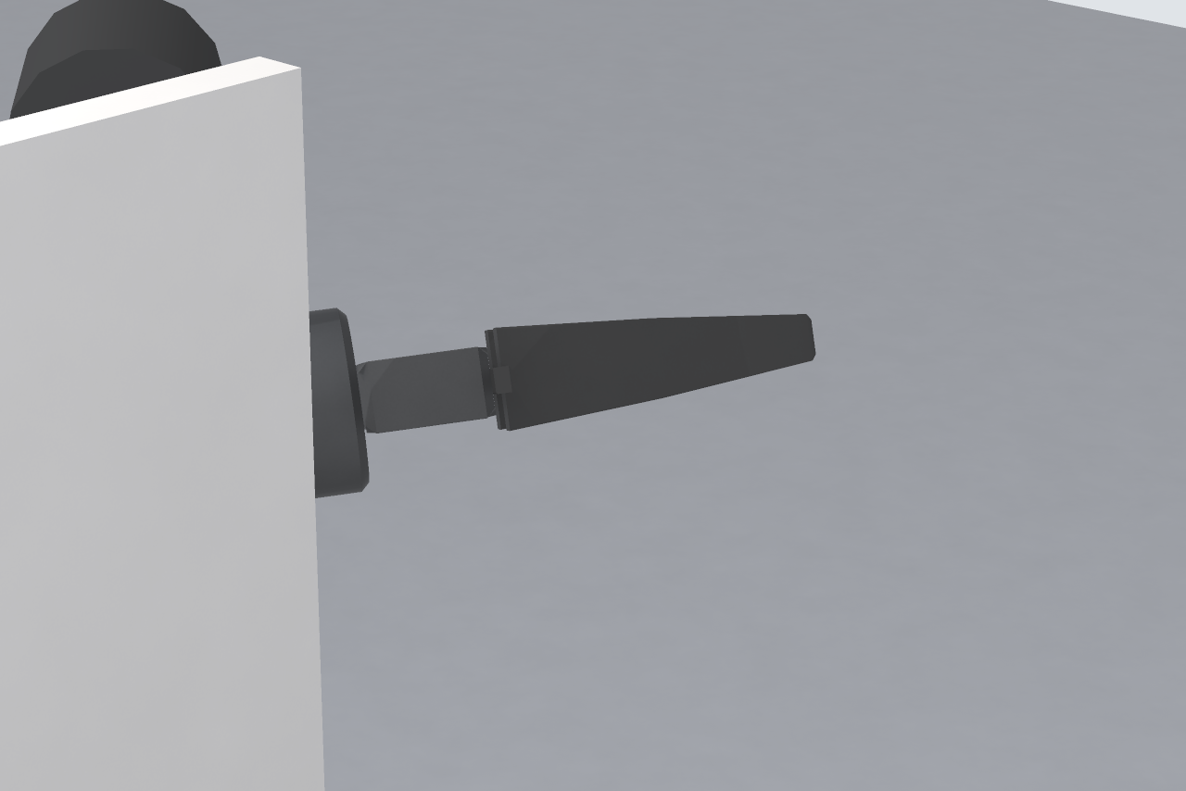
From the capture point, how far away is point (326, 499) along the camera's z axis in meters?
3.415

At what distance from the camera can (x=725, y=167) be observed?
184.34 inches

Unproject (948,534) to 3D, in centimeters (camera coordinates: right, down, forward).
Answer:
(42.3, 16.6, 333.4)

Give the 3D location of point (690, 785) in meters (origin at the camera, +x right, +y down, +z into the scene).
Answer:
(0.097, 0.388, 2.780)

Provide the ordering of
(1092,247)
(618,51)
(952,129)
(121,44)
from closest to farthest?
(121,44), (1092,247), (952,129), (618,51)

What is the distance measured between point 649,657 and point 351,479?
205.5 centimetres

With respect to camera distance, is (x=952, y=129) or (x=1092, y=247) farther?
(x=952, y=129)

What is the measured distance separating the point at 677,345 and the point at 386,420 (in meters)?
0.114

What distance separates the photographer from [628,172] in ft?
15.255

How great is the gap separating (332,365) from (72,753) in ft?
0.566

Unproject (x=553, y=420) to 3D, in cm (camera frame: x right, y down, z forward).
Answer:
(-1.4, 0.9, 100.4)

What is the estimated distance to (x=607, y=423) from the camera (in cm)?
364.5

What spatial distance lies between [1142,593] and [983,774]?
478 mm

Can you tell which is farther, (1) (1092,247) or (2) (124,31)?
(1) (1092,247)

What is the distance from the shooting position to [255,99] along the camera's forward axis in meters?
0.882

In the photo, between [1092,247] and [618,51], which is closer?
[1092,247]

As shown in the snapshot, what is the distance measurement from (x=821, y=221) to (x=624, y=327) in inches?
135.29

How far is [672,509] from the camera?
339.5 centimetres

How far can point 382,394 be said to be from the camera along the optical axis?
0.972m

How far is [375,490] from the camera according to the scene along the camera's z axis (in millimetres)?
3441

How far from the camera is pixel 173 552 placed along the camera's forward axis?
2.976ft

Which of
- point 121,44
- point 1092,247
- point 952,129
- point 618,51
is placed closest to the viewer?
point 121,44

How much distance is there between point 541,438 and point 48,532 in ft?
8.971
